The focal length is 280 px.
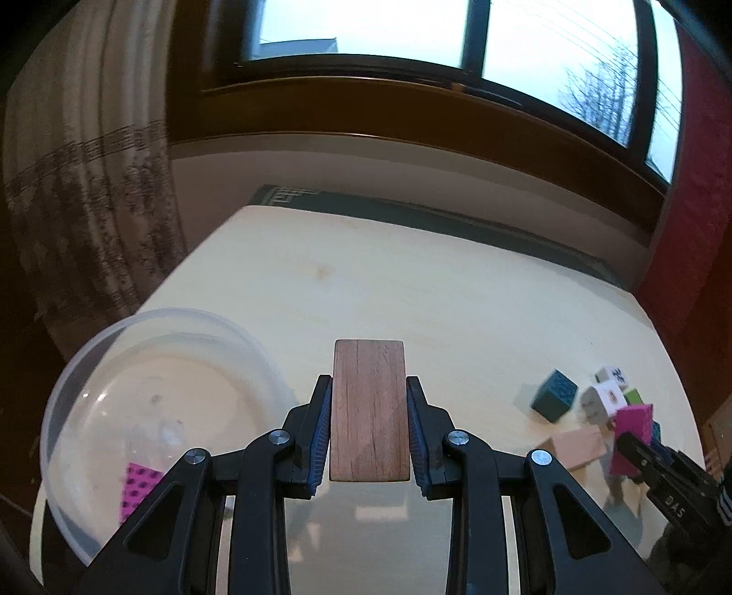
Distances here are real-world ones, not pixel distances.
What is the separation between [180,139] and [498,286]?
684mm

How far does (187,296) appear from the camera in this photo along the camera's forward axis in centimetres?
25.6

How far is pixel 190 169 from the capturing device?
19.33 inches

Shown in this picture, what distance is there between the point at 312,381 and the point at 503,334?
0.19 meters

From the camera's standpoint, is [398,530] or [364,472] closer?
[364,472]

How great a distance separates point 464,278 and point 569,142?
1.192 feet

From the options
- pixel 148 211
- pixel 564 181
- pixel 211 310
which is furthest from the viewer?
pixel 148 211

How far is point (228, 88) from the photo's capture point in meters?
0.37

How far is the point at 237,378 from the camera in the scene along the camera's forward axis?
0.20 m

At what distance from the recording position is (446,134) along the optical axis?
0.40 meters

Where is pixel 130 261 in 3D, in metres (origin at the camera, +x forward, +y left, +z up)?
(0.491, 0.563, 0.115)

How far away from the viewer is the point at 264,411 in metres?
0.18

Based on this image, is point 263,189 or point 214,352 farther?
point 263,189

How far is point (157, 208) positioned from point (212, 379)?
53.5cm

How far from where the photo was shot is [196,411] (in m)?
0.17

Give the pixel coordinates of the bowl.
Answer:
(92,357)

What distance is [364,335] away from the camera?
0.24 meters

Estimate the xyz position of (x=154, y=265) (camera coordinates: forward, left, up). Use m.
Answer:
(0.507, 0.484, 0.101)

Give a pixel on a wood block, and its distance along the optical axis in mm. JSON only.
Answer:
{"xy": [368, 412], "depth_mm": 104}
